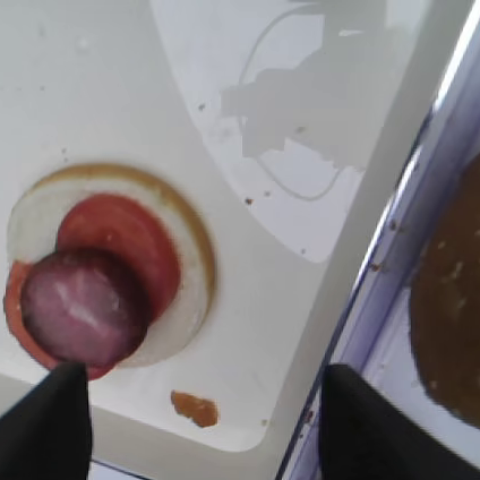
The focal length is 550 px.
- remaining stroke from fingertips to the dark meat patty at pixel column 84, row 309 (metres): 0.09
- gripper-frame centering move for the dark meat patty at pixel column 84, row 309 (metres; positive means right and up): [-0.05, -0.02]
